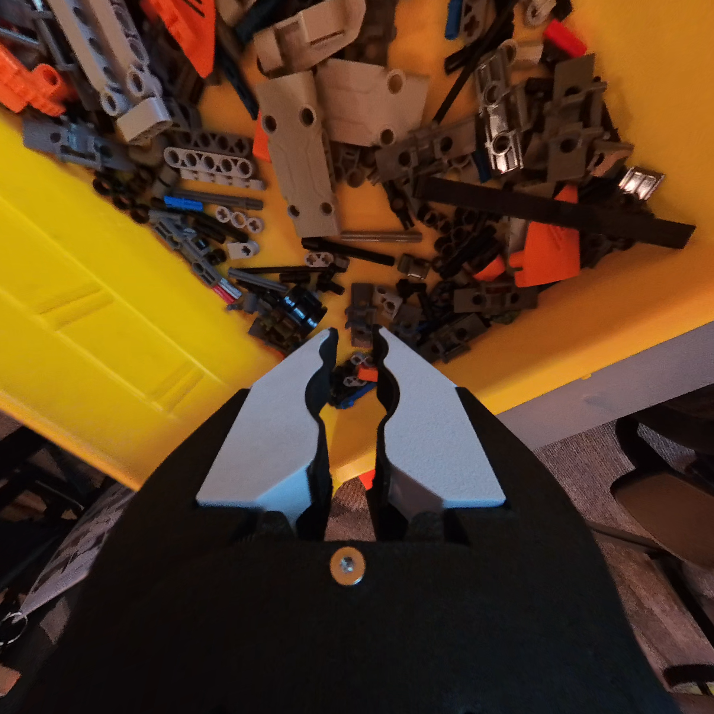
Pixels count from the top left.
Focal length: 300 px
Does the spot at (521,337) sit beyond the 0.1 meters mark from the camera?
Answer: Yes
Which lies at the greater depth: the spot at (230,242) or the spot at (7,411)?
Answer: spot at (230,242)
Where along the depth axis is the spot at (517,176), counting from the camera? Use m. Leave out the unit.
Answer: 0.125
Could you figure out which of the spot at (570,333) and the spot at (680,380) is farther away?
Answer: spot at (680,380)
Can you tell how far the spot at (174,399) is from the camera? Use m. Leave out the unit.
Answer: 0.126
